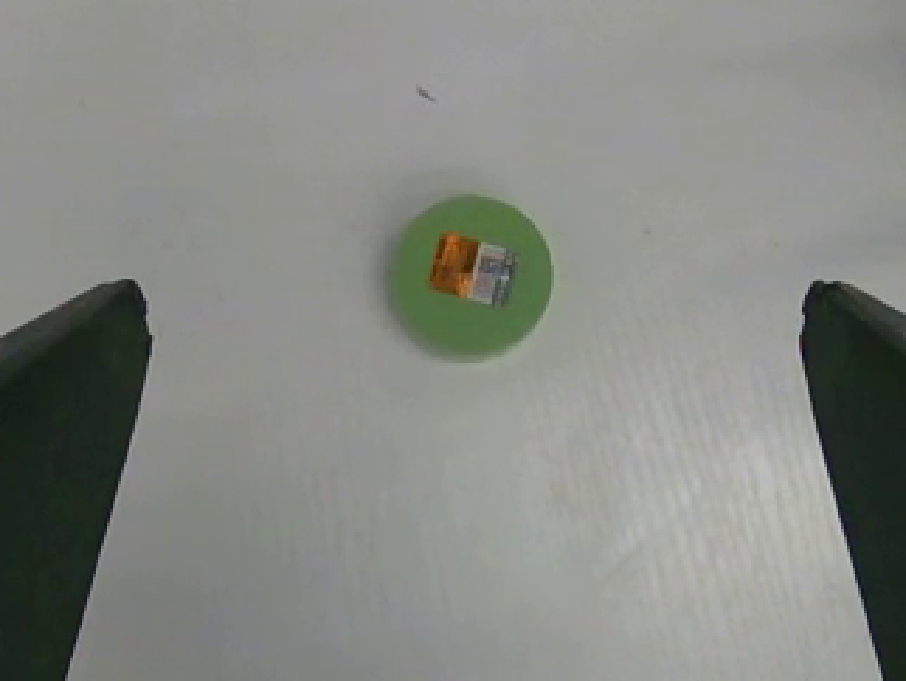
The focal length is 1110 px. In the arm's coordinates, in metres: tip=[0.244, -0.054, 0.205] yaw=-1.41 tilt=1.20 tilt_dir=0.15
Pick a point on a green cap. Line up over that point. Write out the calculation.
Green cap: pixel (471, 274)
Where the gripper would land: (462, 438)
Gap right in the picture ≈ 0.002 m
Gap up in the picture ≈ 0.046 m
Picture right, in the arm's axes = (cos(yaw), sin(yaw)) = (cos(-1.41), sin(-1.41)) = (0.160, -0.987)
Picture up, in the arm's axes = (-sin(yaw), cos(yaw)) = (0.987, 0.160)
Move = gap right * picture right + gap up * picture up = 0.002 * (0.160, -0.987) + 0.046 * (0.987, 0.160) = (0.046, 0.005) m
New position = tip + move = (0.244, -0.054) + (0.046, 0.005) = (0.290, -0.049) m
Length of the move = sqrt(0.046^2 + 0.005^2) = 0.046 m
Lined up before the move (within 0.02 m)? 0.046 >= 0.02, so no
